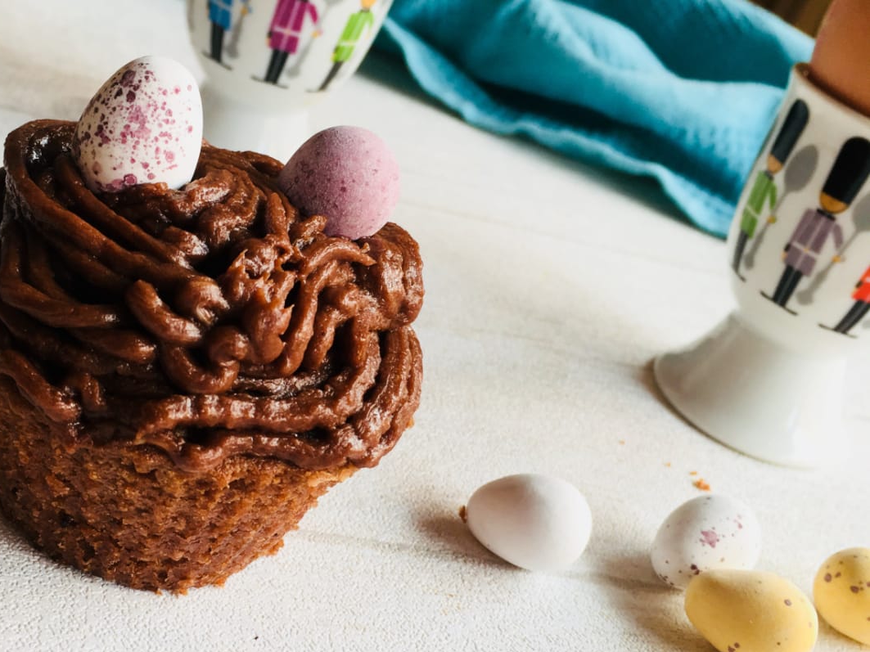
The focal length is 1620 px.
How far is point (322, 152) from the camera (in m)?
0.237
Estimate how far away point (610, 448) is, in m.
0.322
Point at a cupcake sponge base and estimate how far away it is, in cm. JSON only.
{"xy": [128, 492], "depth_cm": 23.3}
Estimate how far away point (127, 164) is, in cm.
22.7
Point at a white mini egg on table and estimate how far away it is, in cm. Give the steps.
Location: (530, 521)
Opposite edges: (466, 506), (589, 534)
Size in pixels = sqrt((589 - 466)^2 + (534 - 506)^2) = 126 px
Physical size ≈ 2.1 cm
Depth = focal length * physical size / size in pixels = 1620 * 2.1 / 126 = 27.0 cm
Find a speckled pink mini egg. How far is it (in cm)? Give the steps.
Location: (141, 128)
Opposite edges: (90, 188), (188, 71)
Size in pixels = sqrt((188 - 90)^2 + (188 - 71)^2) = 153 px
Physical size ≈ 2.1 cm
Depth = focal length * physical size / size in pixels = 1620 * 2.1 / 153 = 22.2 cm
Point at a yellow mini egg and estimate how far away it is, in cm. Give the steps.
Location: (752, 618)
Opposite edges: (686, 589), (813, 643)
Size in pixels = sqrt((813 - 686)^2 + (643 - 589)^2) = 138 px
Physical size ≈ 2.3 cm
Depth = focal length * physical size / size in pixels = 1620 * 2.3 / 138 = 27.0 cm
